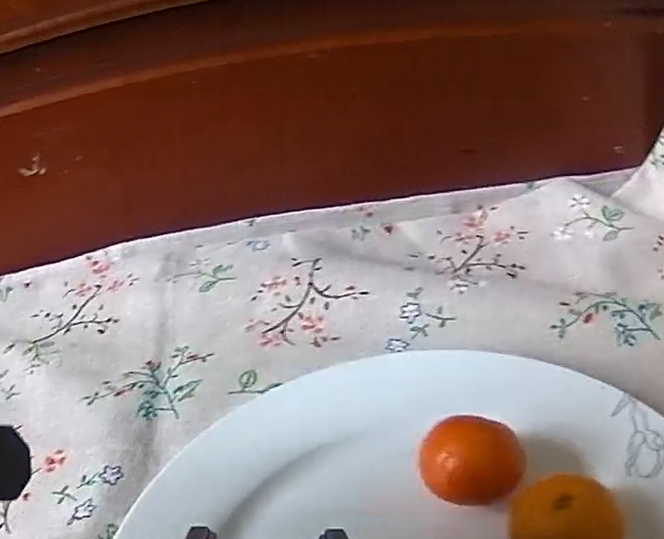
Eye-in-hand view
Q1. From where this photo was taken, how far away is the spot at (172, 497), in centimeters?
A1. Approximately 21.8 cm.

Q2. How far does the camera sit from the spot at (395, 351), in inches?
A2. Approximately 11.4 in.

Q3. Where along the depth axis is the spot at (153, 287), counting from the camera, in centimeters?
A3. Approximately 34.0 cm.

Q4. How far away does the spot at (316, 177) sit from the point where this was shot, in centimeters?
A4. Approximately 36.4 cm.

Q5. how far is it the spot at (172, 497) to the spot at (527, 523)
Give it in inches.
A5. Approximately 4.6 in.

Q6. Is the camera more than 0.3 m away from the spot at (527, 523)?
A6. No.

